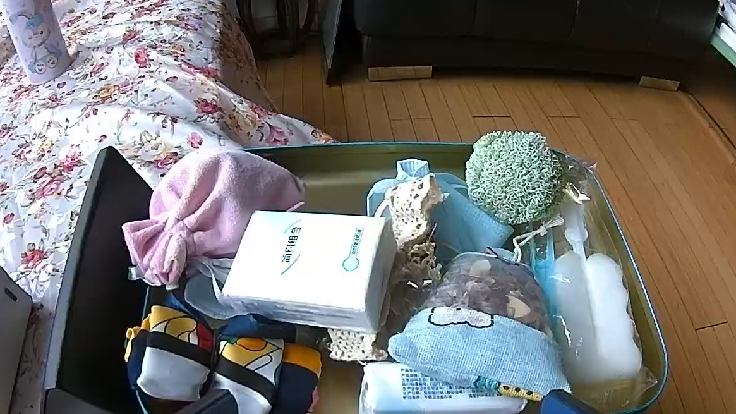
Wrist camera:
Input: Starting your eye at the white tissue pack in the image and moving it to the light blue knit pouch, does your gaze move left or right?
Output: right
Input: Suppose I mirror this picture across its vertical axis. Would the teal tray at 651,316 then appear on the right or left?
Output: left
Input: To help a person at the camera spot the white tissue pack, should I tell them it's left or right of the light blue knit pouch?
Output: left
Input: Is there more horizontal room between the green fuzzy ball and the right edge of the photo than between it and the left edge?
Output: no
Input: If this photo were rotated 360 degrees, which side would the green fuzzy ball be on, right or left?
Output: right
